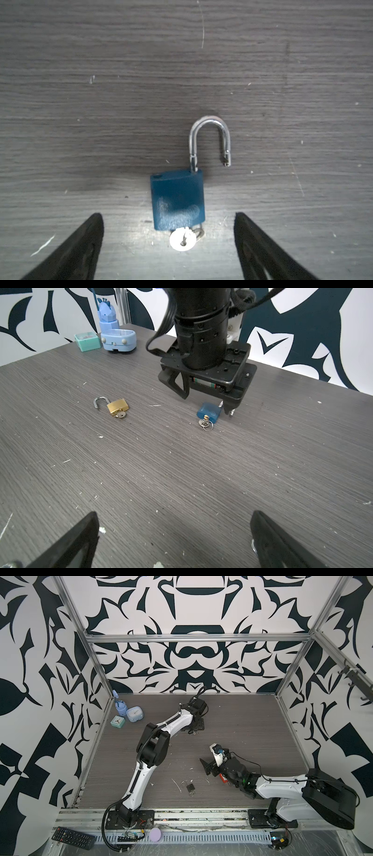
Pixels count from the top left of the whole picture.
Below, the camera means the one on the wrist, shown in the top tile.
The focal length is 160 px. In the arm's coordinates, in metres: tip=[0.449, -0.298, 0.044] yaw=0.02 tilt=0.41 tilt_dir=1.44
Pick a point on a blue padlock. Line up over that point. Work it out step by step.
Blue padlock: at (177, 198)
Spot straight below the gripper: (164, 212)
Offset right in the picture ≈ 0.009 m
Offset up in the picture ≈ 0.010 m
Picture right, in the arm's axes = (cos(yaw), sin(yaw)) = (cos(0.02), sin(0.02)) = (1.000, 0.020)
Picture up, in the arm's axes = (-sin(yaw), cos(yaw)) = (-0.020, 1.000)
Move = offset right * picture right + offset up * picture up = 0.009 * (1.000, 0.020) + 0.010 * (-0.020, 1.000) = (0.009, 0.010) m
Goal = tip + move = (0.449, -0.298) + (0.009, 0.010) = (0.458, -0.288) m
Distance to move = sqrt(0.009^2 + 0.010^2) = 0.013 m
Lined up already (within 0.02 m)? 0.013 < 0.02, so yes
